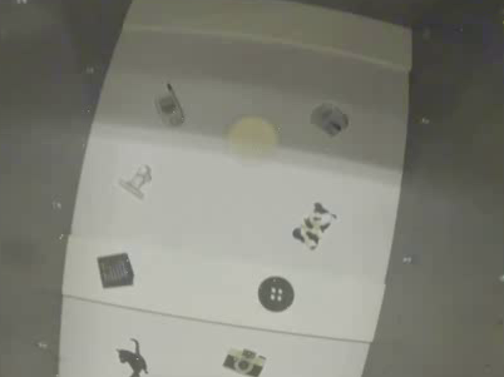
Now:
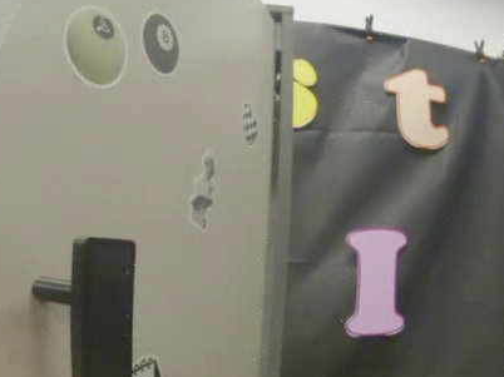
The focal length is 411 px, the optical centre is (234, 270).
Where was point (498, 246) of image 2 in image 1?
out of view
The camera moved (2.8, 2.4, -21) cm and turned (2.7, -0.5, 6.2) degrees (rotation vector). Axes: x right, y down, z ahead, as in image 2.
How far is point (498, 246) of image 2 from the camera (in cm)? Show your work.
In image 1: out of view, so can't triangulate
Depth: about 90.7 cm
